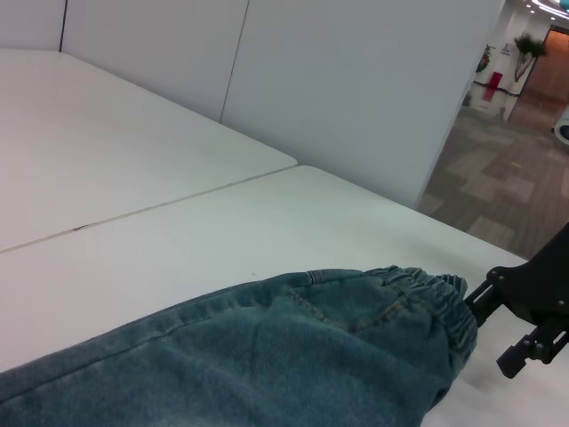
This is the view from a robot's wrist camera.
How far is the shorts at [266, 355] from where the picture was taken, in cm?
39.3 cm
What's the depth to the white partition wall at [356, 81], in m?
0.855 m
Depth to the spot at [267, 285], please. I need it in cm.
46.3 cm
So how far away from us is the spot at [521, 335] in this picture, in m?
0.552 m
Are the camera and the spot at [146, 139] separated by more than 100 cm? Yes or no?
No
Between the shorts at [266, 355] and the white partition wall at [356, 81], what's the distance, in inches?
22.6 in
